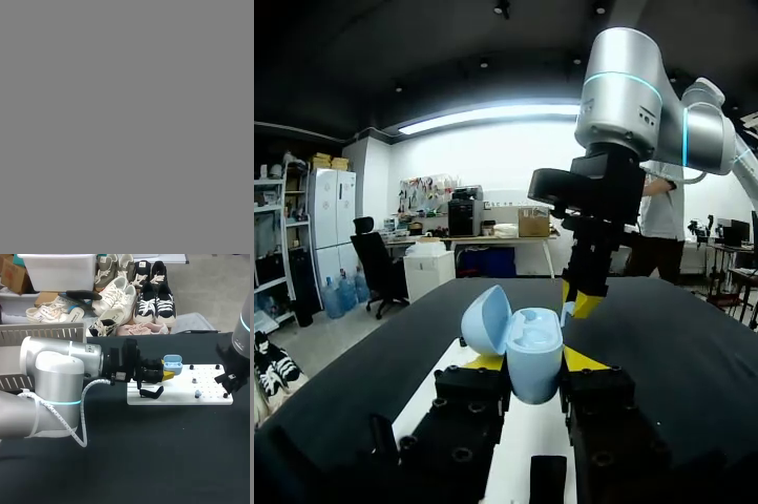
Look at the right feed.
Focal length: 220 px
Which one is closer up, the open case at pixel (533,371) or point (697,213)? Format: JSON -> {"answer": "open case at pixel (533,371)"}
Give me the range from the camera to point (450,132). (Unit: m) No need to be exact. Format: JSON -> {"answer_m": 3.1}
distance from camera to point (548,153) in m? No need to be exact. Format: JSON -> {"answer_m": 2.9}
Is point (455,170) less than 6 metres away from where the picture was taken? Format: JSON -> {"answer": true}
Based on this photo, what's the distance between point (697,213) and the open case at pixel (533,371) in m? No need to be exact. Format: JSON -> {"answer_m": 3.6}
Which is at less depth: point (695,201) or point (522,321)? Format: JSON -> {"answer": "point (522,321)"}
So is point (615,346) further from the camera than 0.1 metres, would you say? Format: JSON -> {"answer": true}
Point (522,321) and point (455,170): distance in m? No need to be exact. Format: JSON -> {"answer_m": 3.4}
